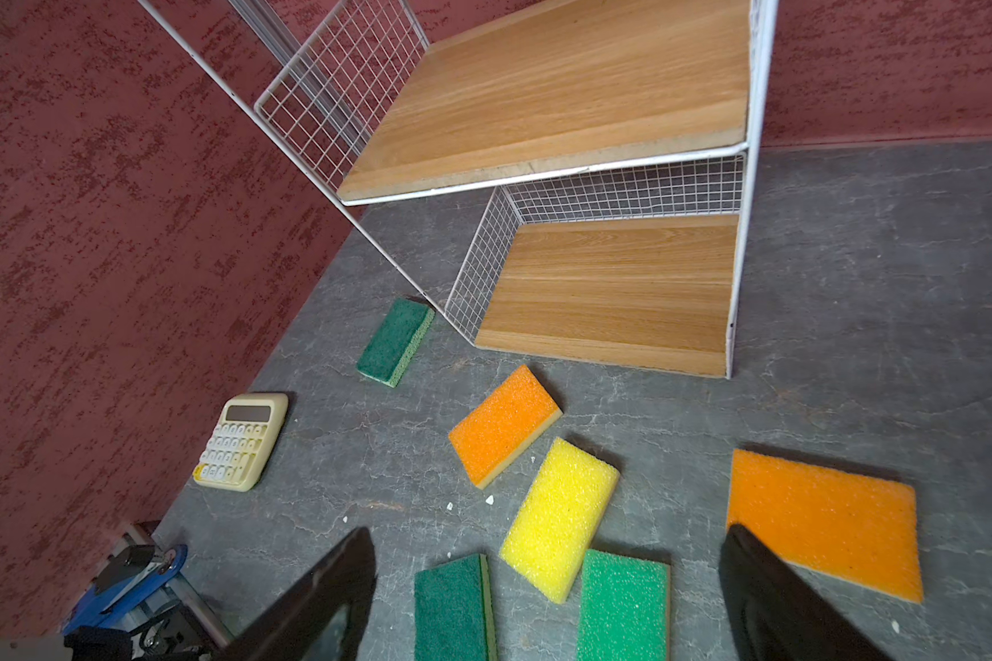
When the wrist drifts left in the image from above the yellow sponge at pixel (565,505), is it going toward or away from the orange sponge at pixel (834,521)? away from
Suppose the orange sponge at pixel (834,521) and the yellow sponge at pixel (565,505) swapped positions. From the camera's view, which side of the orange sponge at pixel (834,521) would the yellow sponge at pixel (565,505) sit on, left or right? right
